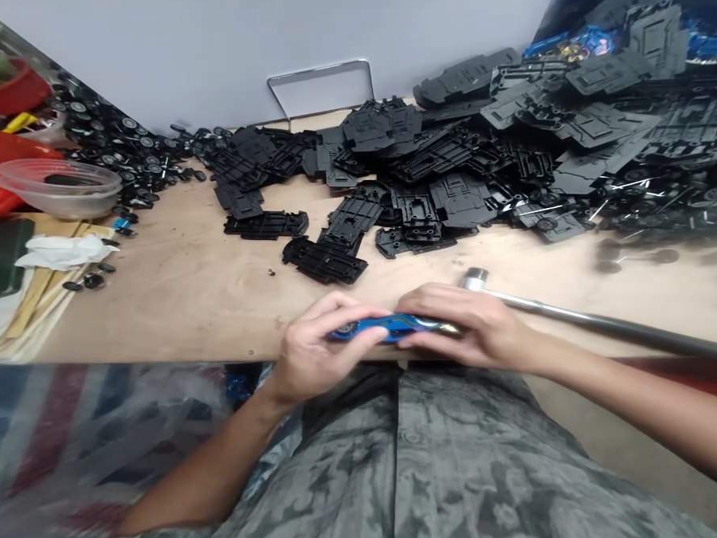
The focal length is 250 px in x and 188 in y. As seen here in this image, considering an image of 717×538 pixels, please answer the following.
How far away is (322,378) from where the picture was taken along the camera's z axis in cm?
20.3

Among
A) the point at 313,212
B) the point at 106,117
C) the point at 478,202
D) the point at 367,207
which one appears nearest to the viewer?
the point at 478,202

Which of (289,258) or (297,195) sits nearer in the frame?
(289,258)

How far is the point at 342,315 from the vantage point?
8.58 inches

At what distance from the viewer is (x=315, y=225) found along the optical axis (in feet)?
1.156

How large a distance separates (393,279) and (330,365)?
0.148 m

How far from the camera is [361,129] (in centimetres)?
33.6

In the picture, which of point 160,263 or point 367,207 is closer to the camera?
point 367,207

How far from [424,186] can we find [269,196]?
22.9 centimetres

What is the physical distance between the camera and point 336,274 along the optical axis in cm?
28.8

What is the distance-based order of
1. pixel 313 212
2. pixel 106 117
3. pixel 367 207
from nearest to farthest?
pixel 367 207, pixel 313 212, pixel 106 117

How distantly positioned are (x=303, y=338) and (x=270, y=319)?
4.98 inches

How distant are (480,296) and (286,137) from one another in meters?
0.435

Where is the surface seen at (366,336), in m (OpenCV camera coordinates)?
(0.007, 0.081, 0.222)

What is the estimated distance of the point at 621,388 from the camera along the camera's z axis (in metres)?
0.187

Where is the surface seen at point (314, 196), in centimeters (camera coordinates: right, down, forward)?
(-6.5, -14.4, 37.1)

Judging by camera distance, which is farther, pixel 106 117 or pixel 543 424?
pixel 106 117

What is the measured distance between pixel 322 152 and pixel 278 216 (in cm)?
13.2

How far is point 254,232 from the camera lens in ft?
1.178

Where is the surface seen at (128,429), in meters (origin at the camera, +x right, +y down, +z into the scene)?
(-0.854, 0.792, 0.947)

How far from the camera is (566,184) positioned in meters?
0.271

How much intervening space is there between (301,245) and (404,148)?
0.210m

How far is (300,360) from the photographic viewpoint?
0.206 meters
